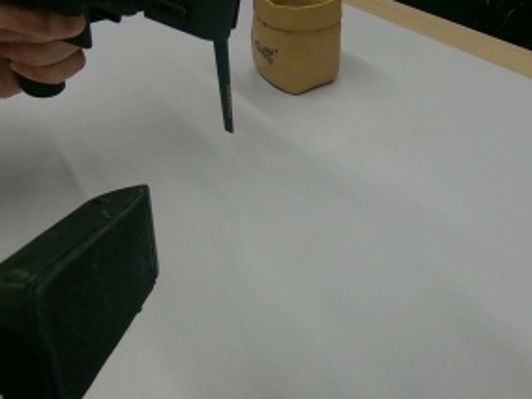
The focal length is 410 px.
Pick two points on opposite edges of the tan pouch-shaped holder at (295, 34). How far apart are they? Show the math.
Real span ~ 7.5 cm
Edges: (251, 34), (339, 34)
Span in the image = 339 - 251 = 88 px
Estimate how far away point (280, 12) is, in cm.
30.7
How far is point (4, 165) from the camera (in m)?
0.286
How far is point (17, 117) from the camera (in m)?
0.331
